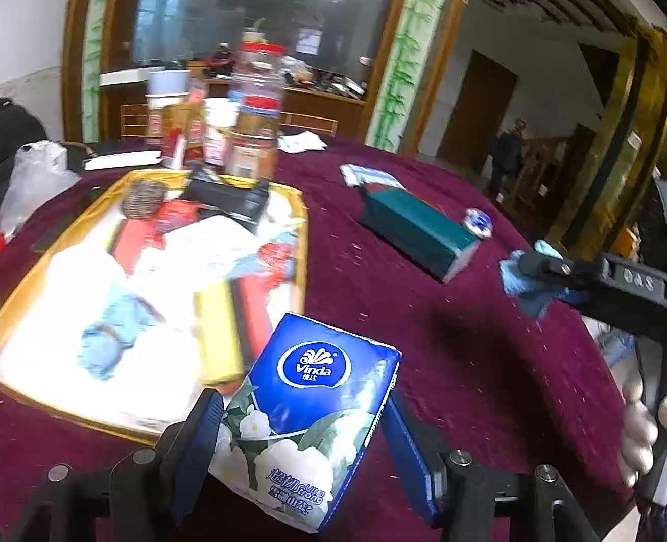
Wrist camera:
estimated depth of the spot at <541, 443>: 22.3 centimeters
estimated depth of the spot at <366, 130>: 132.5 centimeters
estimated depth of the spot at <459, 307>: 35.5 centimeters
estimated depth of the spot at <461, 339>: 30.9 centimeters
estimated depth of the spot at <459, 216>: 61.5 centimeters
